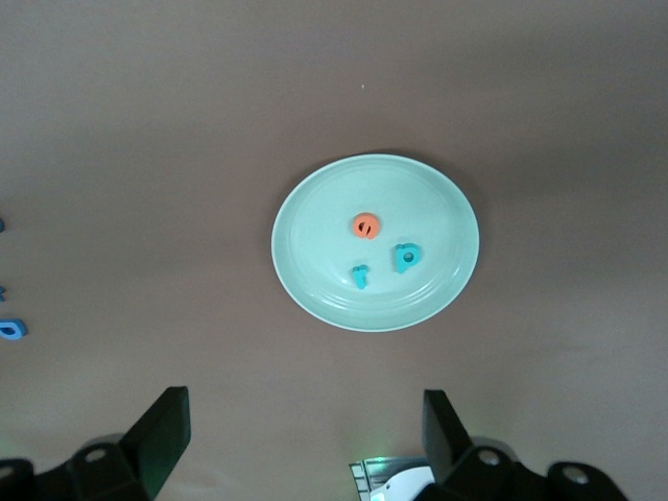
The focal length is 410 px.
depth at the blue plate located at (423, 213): 39 cm
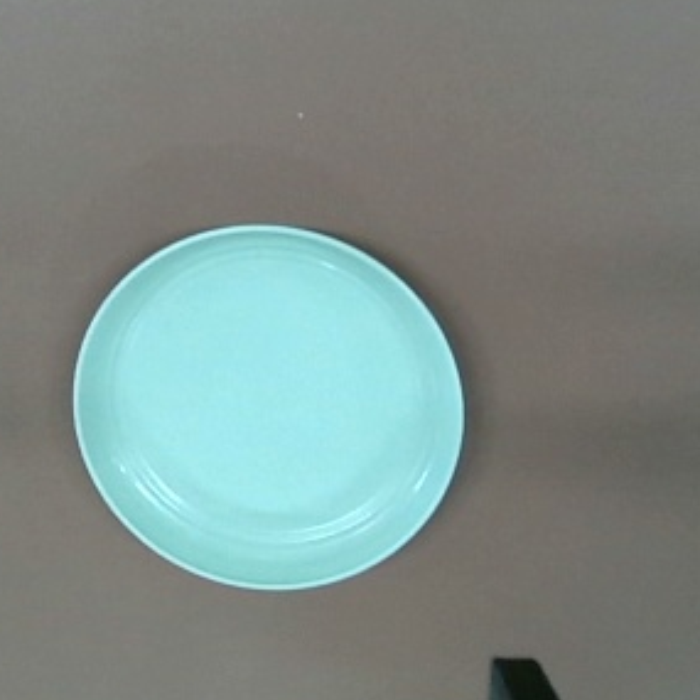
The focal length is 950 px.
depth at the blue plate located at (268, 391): 50 cm
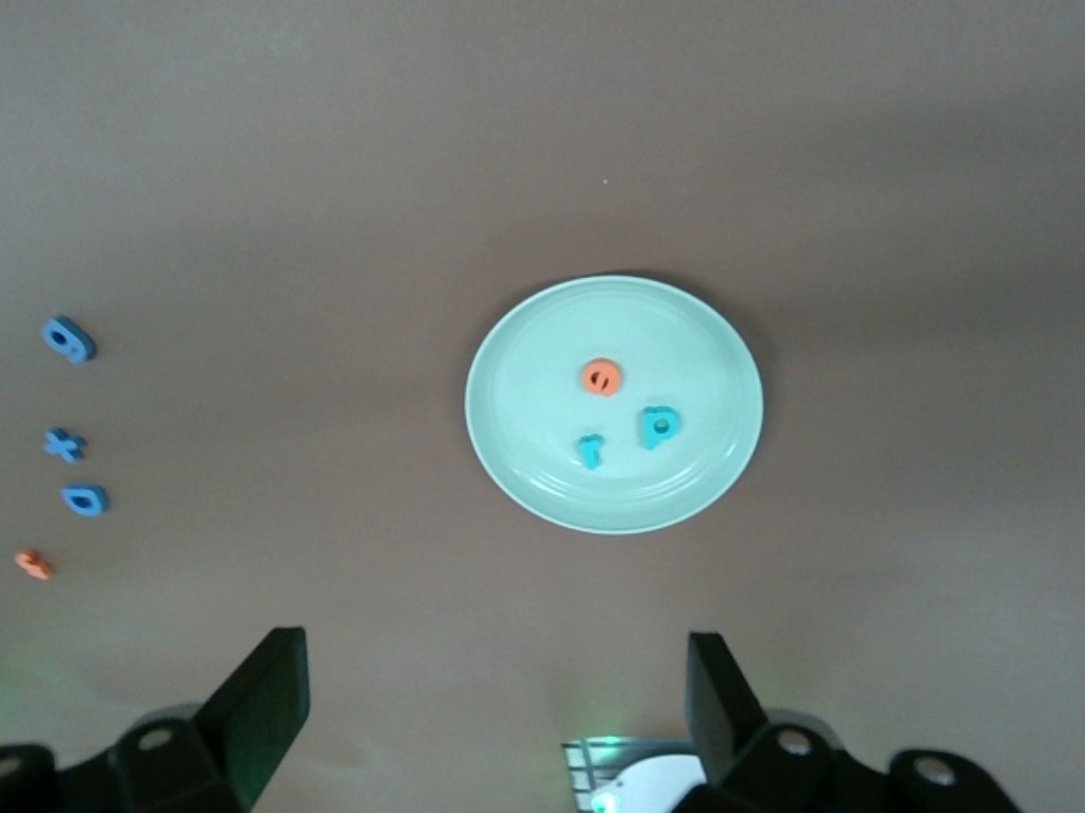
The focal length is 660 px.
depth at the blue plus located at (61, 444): 53 cm
